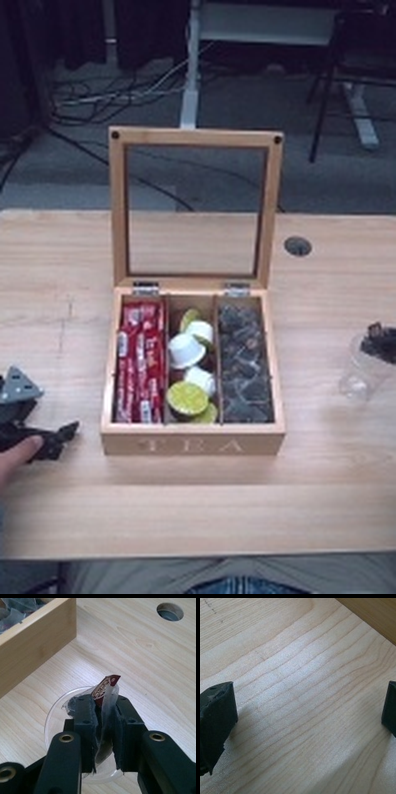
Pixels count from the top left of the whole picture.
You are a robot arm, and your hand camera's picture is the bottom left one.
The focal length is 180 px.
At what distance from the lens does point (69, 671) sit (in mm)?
257

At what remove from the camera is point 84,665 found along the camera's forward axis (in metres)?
0.264

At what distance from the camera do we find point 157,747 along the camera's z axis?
6.5 cm

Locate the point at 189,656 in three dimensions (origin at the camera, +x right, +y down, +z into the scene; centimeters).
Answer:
(14.4, -6.3, 29.2)

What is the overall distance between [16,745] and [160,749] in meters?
0.189

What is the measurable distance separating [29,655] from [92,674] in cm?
8.9

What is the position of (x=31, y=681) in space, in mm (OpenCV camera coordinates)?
(-93, -20, 243)

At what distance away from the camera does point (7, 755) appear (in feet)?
0.652

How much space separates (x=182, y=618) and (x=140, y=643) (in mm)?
108

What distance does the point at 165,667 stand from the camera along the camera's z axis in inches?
10.94

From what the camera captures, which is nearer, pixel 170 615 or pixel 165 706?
pixel 165 706

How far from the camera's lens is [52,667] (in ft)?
0.841

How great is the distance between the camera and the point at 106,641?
288 mm

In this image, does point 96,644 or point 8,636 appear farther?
point 96,644

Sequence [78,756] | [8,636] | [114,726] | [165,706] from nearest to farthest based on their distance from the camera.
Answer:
[78,756] → [114,726] → [8,636] → [165,706]

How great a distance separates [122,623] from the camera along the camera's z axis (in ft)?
1.015

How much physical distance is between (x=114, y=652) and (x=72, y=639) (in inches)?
2.77

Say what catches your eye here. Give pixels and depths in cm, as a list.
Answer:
- tea bag [107,694]: 9.7 cm
